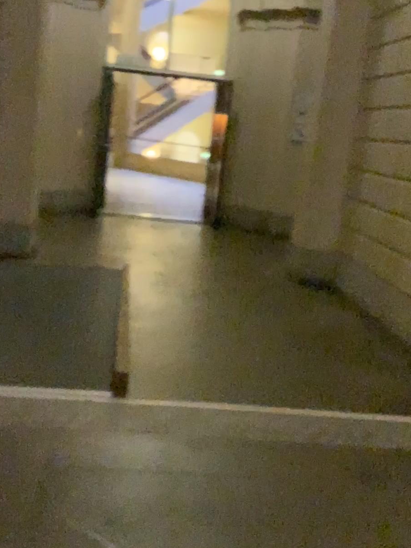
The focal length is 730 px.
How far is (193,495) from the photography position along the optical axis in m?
2.12

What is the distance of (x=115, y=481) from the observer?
84.6 inches

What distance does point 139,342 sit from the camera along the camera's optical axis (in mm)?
4702

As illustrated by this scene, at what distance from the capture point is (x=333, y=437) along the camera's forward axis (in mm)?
2632

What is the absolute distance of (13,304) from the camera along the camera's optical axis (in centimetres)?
432

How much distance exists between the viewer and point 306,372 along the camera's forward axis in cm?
457

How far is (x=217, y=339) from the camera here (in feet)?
16.4

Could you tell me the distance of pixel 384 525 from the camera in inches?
81.4

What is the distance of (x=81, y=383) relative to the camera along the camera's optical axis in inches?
121

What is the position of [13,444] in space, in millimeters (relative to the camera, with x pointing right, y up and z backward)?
(-603, -535, -2312)

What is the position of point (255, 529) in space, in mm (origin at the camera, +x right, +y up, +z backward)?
(133, -684, -1975)

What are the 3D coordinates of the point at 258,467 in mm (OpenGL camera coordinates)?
(168, -614, -2328)
